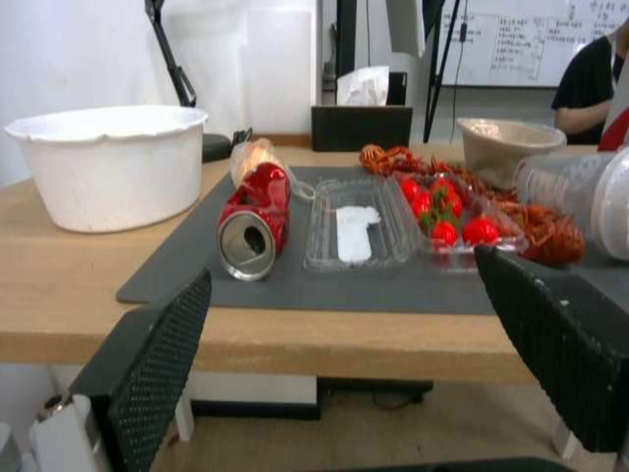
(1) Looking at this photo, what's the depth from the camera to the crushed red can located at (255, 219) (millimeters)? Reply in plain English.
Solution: The distance from the camera to the crushed red can located at (255, 219) is 280 mm.
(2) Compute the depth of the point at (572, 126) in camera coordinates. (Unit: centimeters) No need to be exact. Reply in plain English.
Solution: Looking through the camera, the point at (572, 126) is about 174 cm away.
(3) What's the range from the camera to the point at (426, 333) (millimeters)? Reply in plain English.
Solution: Looking through the camera, the point at (426, 333) is about 240 mm away.
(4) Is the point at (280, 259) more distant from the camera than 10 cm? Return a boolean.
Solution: true
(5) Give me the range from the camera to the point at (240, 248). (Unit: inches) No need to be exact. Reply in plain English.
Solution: The range from the camera to the point at (240, 248) is 12 in.
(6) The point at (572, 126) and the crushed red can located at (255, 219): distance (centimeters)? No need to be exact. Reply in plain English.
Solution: The real-world distance between the point at (572, 126) and the crushed red can located at (255, 219) is approximately 211 cm.
